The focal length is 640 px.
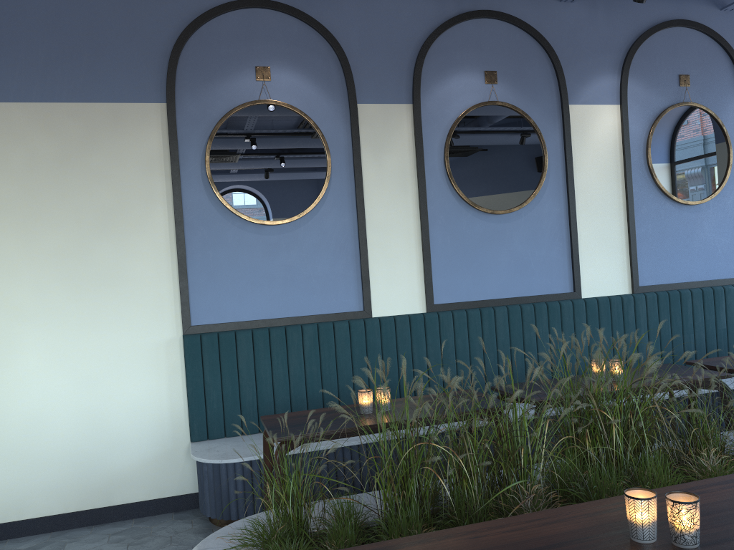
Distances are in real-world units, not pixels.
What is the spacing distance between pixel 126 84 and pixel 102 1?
54cm

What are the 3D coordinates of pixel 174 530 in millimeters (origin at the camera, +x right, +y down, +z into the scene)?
(-1166, 1548, 3852)

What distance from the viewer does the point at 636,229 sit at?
516cm

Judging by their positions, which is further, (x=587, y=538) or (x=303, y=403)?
(x=303, y=403)

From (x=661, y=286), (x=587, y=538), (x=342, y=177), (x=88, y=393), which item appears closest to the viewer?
(x=587, y=538)

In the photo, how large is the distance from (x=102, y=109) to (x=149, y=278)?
113 centimetres

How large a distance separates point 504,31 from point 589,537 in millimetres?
4104

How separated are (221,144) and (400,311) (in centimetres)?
170

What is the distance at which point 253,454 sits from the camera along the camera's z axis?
12.4ft

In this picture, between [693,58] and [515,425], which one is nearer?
[515,425]

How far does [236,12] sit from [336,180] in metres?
1.31

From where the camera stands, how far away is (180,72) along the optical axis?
165 inches

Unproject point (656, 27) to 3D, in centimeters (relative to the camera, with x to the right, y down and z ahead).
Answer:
(237, -203, 520)

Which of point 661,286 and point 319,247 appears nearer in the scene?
point 319,247

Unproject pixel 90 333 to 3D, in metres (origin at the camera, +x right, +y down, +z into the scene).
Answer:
(-1.76, 0.37, 4.04)

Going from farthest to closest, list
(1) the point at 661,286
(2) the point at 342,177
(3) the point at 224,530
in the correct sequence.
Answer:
(1) the point at 661,286, (2) the point at 342,177, (3) the point at 224,530

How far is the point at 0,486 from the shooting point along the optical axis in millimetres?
3895

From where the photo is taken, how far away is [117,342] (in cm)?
408

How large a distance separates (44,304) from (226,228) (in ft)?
4.01

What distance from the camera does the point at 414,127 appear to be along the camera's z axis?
15.2ft

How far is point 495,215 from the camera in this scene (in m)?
4.82

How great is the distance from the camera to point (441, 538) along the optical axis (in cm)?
174

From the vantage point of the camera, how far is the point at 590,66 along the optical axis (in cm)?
506
